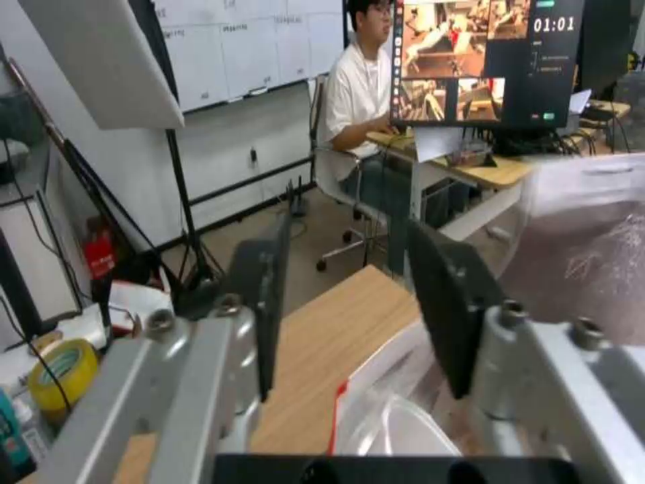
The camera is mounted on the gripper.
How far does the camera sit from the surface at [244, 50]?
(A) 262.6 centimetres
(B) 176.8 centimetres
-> (A)
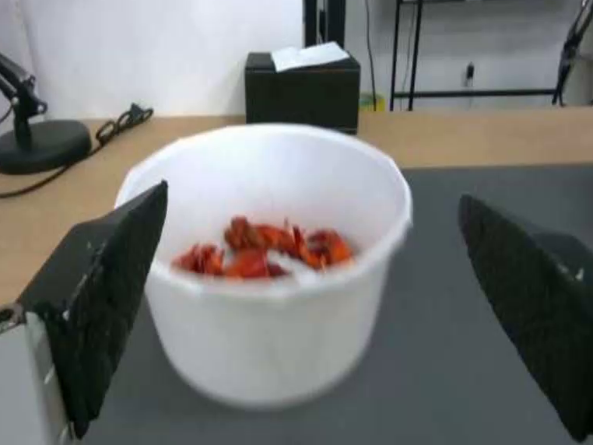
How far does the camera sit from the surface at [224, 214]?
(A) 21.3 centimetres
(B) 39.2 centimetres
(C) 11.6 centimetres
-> (B)
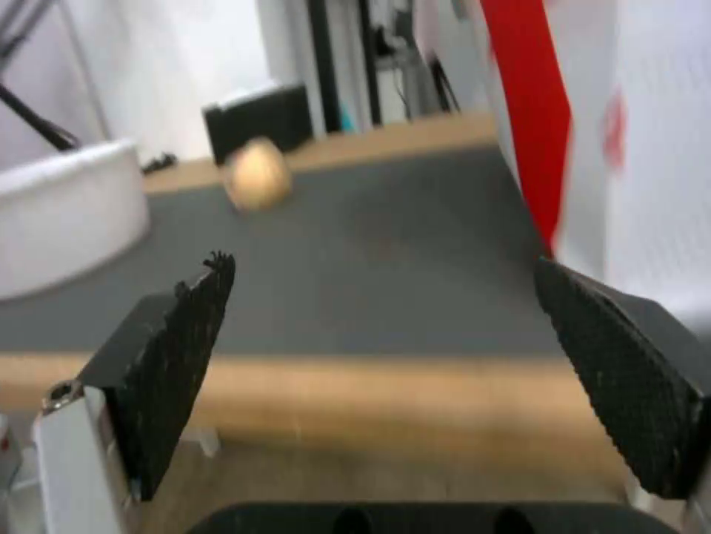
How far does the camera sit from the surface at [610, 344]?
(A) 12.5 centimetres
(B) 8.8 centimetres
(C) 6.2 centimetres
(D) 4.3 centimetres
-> (B)
